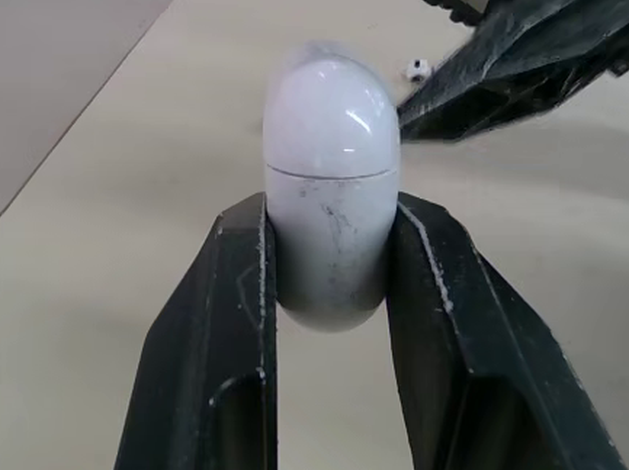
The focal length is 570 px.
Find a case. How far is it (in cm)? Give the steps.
Position in the image: (330, 174)
Endpoints: (331, 54), (331, 330)
Apparent span = 330 - 54 = 276 px
True span ≈ 4.1 cm
Distance from the camera = focal length × true span / apparent span = 570 × 4.1 / 276 = 8.5 cm
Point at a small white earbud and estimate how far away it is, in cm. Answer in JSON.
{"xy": [413, 67], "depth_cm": 35.4}
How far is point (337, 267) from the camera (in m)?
0.082
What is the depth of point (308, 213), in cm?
8.0
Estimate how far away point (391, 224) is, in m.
0.085
